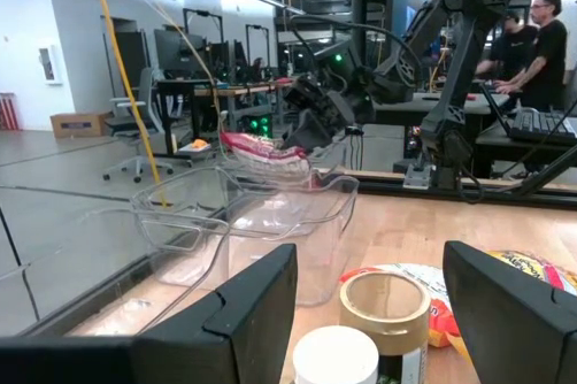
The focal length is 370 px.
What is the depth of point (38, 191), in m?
3.482
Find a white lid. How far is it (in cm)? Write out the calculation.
Position in the image: (336, 352)
Opposite edges: (293, 358), (378, 358)
Size in pixels = 378 - 293 = 85 px
True size ~ 4.3 cm
Depth = focal length * true size / size in pixels = 370 * 4.3 / 85 = 18.7 cm
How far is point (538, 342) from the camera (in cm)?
6.4
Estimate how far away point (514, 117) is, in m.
1.121
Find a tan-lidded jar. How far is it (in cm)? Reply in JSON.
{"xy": [384, 299], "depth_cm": 25.1}
